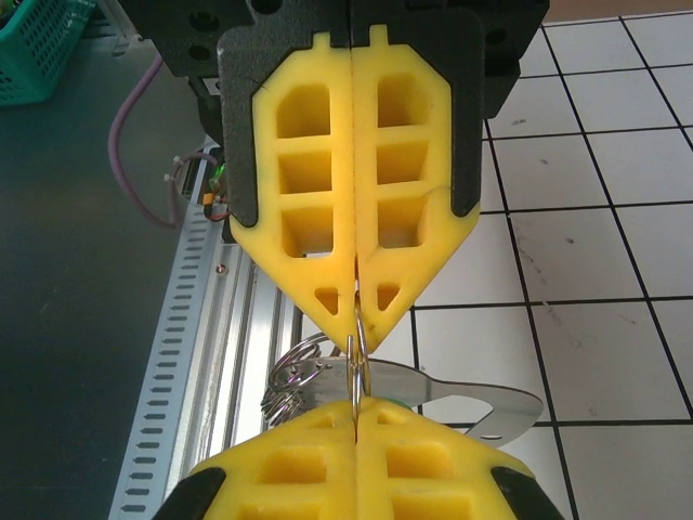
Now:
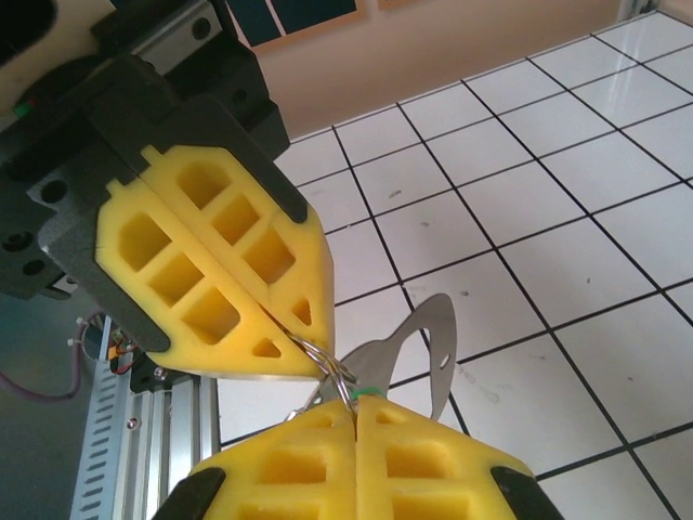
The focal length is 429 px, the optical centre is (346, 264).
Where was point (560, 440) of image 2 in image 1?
[630, 397]
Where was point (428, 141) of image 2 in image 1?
[566, 75]
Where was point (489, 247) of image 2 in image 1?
[606, 203]
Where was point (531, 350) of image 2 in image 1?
[623, 312]
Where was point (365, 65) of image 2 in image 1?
out of view
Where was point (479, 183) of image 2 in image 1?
[610, 135]
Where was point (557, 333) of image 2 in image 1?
[654, 303]
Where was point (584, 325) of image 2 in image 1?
[683, 304]
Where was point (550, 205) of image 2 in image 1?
[681, 179]
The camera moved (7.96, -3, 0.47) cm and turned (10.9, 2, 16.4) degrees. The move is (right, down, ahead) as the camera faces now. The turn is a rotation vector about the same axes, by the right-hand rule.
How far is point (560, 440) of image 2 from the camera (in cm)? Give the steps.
In image 1: (630, 397)
Lens distortion: small
With the camera's turn undone = (630, 397) rotated by (-10.9, -2, -16.4) degrees = (664, 397)
Disparity in x = 664 - 560 = 104 px
Pixels from centre = 664 - 346 = 318 px
Depth = (focal length × move right - pixels from centre × move ahead) / disparity = (429 × 7.96 - 318 × 0.47) / 104 = (3414.84 - 149.46) / 104 = 3265.38 / 104 = 31.4 cm
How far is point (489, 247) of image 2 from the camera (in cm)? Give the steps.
In image 1: (606, 203)
Lens distortion: small
With the camera's turn undone = (606, 203) rotated by (-10.9, -2, -16.4) degrees = (565, 219)
Disparity in x = 565 - 489 = 76 px
Pixels from centre = 565 - 346 = 219 px
Depth = (focal length × move right - pixels from centre × move ahead) / disparity = (429 × 7.96 - 219 × 0.47) / 76 = (3414.84 - 102.93) / 76 = 3311.91 / 76 = 43.6 cm
